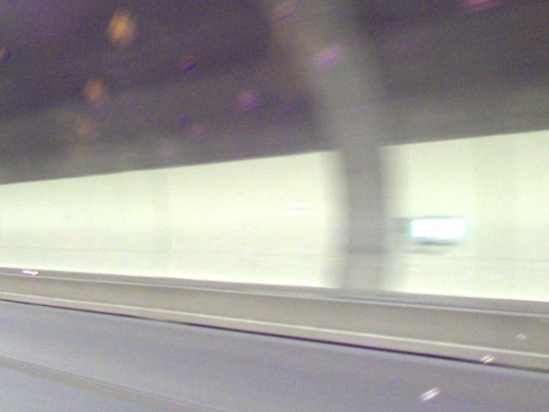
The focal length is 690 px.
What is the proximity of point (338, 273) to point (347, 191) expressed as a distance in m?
1.74

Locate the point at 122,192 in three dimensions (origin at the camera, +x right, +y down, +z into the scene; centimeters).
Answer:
(-449, -39, 2051)

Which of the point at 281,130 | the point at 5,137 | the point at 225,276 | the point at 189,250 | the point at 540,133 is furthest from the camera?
the point at 5,137

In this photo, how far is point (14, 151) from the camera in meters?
23.4

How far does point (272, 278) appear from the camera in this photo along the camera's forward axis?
16325 mm

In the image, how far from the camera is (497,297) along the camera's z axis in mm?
12538

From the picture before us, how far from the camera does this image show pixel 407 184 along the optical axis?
45.9 ft

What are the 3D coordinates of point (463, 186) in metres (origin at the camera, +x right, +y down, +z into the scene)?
(3.65, -0.35, 13.20)

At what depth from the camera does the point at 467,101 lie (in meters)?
12.6

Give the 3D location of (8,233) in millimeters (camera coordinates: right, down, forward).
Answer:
(-9720, 990, 25384)

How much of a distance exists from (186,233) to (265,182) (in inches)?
131

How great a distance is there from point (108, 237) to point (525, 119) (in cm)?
1336

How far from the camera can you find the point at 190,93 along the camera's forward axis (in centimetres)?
1668

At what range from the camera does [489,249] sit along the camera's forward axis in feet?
42.2

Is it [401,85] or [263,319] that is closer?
[263,319]

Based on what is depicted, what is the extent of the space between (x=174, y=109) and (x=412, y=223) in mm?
6886

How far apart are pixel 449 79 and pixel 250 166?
5.80 meters

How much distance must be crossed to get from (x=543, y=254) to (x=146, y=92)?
10.3 meters

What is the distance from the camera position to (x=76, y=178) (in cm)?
2187

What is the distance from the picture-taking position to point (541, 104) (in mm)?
11778

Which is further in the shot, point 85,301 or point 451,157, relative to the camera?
point 451,157

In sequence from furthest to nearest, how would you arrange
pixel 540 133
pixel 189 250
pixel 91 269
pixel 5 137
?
1. pixel 5 137
2. pixel 91 269
3. pixel 189 250
4. pixel 540 133

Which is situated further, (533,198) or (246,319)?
(533,198)
